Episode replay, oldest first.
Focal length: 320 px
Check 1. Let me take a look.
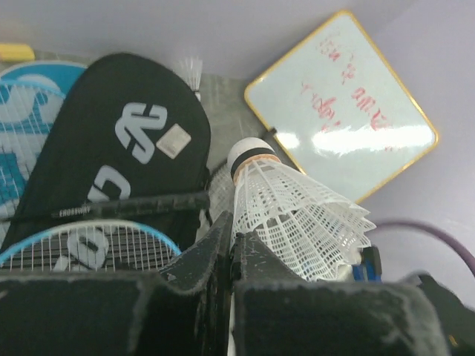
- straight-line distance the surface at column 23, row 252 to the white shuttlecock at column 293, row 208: 13.3 inches.
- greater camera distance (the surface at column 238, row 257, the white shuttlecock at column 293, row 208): The white shuttlecock at column 293, row 208.
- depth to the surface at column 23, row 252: 13.7 inches.
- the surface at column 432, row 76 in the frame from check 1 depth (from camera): 26.1 inches.
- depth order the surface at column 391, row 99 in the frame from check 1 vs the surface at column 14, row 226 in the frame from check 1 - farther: The surface at column 391, row 99 in the frame from check 1.
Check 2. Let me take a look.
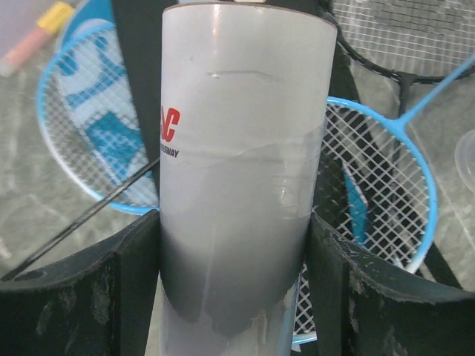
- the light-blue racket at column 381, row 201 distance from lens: 12.0 inches.
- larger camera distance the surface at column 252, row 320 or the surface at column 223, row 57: The surface at column 252, row 320.
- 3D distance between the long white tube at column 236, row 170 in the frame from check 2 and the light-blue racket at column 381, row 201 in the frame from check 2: 9.8 inches.
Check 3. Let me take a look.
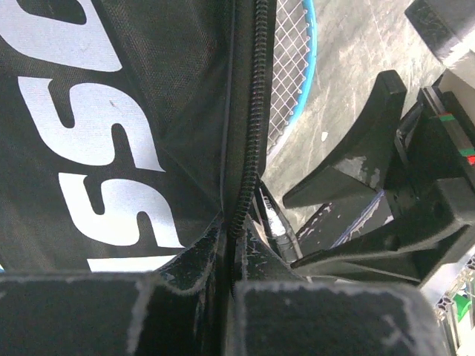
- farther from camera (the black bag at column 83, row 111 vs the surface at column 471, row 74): The black bag at column 83, row 111.
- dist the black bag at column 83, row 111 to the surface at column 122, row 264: 4.6 inches.
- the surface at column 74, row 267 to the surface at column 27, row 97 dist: 4.7 inches.
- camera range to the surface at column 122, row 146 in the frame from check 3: 8.7 inches.
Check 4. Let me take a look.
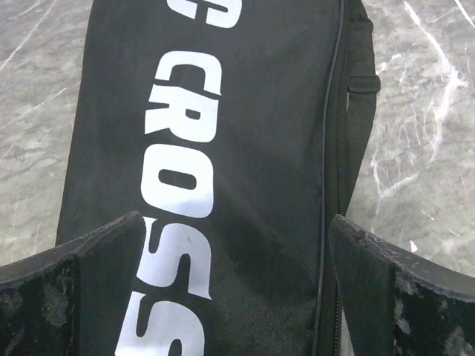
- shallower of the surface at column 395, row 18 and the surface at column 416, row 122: The surface at column 416, row 122.
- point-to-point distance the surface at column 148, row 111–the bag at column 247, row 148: 2.9 inches.
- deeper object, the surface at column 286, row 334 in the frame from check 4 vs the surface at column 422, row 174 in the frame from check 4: The surface at column 422, row 174 in the frame from check 4.
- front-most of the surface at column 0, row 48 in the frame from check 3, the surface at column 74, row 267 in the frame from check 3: The surface at column 0, row 48 in the frame from check 3.
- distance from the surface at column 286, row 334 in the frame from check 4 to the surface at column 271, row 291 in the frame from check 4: 0.8 inches.
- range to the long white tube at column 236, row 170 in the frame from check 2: 4.0 inches.
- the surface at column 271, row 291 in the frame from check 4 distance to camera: 6.3 inches.
